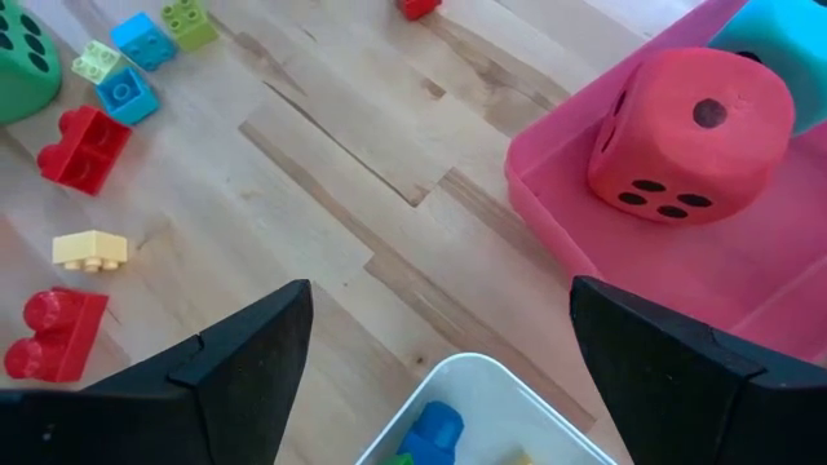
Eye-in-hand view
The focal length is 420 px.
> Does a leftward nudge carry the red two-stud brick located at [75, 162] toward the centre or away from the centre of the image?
away from the centre
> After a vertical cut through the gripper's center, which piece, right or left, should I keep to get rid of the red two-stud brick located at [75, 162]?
right
